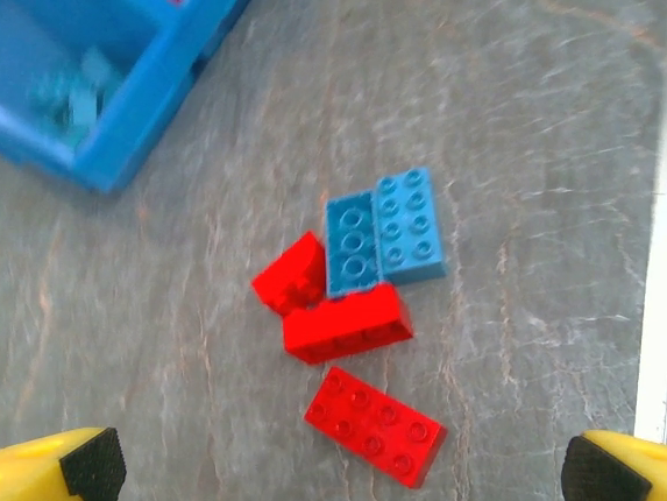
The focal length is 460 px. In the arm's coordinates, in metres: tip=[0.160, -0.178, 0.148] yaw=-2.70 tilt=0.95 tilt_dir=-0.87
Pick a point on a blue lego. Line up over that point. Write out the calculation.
Blue lego: pixel (411, 253)
Going straight down, the gripper lands at: (450, 478)
Gap right in the picture ≈ -0.006 m
Gap up in the picture ≈ 0.112 m
Picture right, in the arm's axes = (cos(yaw), sin(yaw)) = (cos(-2.70), sin(-2.70)) = (-0.904, -0.427)
Picture up, in the arm's axes = (-sin(yaw), cos(yaw)) = (0.427, -0.904)
Move = gap right × picture right + gap up × picture up = -0.006 × (-0.904, -0.427) + 0.112 × (0.427, -0.904) = (0.053, -0.099) m
New position = tip + move = (0.160, -0.178) + (0.053, -0.099) = (0.213, -0.277) m
Distance to move = √(0.053² + (-0.099)²) = 0.112 m
Lined up before moving (within 0.02 m)? 0.112 ≥ 0.02, so no
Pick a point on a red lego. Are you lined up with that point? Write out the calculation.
Red lego: pixel (368, 422)
Going straight down, the gripper lands at: (450, 478)
Gap right in the picture ≈ -0.033 m
Gap up in the picture ≈ 0.026 m
Picture right, in the arm's axes = (cos(yaw), sin(yaw)) = (cos(-2.70), sin(-2.70)) = (-0.904, -0.427)
Picture up, in the arm's axes = (-sin(yaw), cos(yaw)) = (0.427, -0.904)
Move = gap right × picture right + gap up × picture up = -0.033 × (-0.904, -0.427) + 0.026 × (0.427, -0.904) = (0.041, -0.009) m
New position = tip + move = (0.160, -0.178) + (0.041, -0.009) = (0.201, -0.187) m
Distance to move = √(0.041² + (-0.009)²) = 0.042 m
Lined up (within 0.02 m)? 0.042 ≥ 0.02, so no
